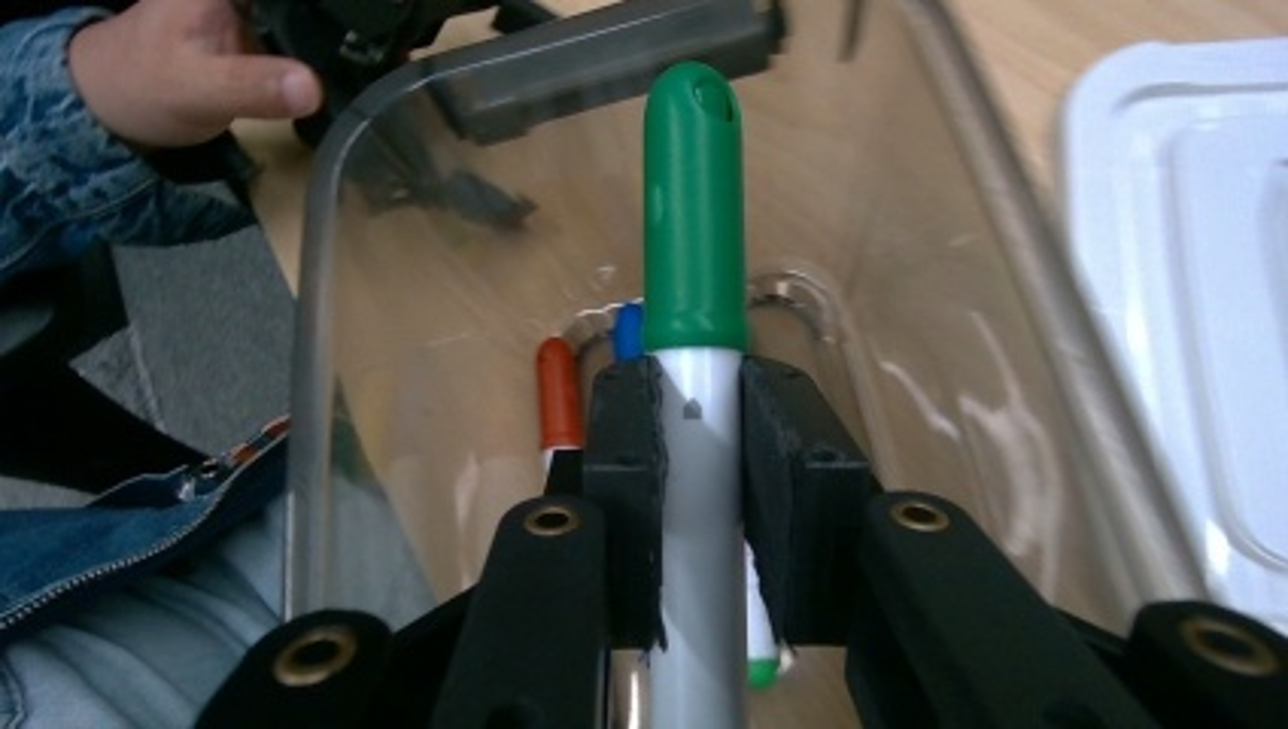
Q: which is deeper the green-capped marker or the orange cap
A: The orange cap
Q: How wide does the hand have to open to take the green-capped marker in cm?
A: 1.7 cm
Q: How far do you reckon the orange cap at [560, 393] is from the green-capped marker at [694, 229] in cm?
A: 16.1 cm
